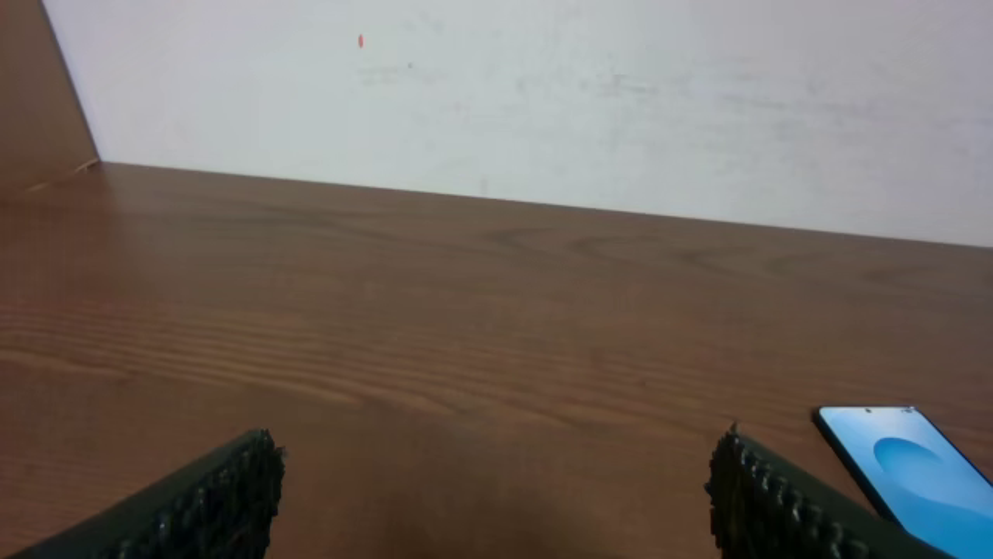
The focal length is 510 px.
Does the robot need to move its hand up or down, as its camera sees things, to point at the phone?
down

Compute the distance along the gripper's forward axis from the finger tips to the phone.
approx. 13.5 centimetres

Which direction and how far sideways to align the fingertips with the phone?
24.5 centimetres right

